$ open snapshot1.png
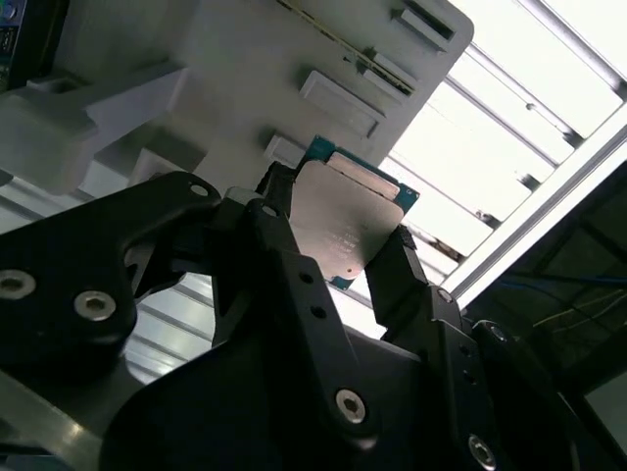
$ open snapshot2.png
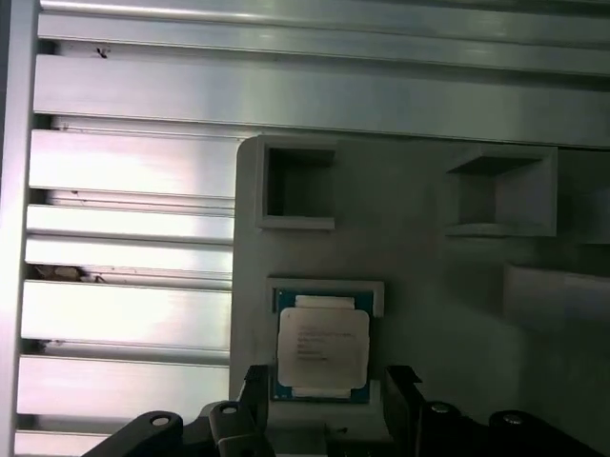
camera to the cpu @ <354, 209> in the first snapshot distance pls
Approximately 14.5 cm
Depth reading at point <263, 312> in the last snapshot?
Approximately 19.1 cm
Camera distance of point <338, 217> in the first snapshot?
Approximately 14.6 cm
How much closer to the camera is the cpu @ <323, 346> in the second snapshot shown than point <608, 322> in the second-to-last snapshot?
119.4 cm
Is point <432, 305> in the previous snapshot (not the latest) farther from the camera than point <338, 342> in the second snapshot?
No
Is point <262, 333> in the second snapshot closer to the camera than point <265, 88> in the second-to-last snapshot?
Yes
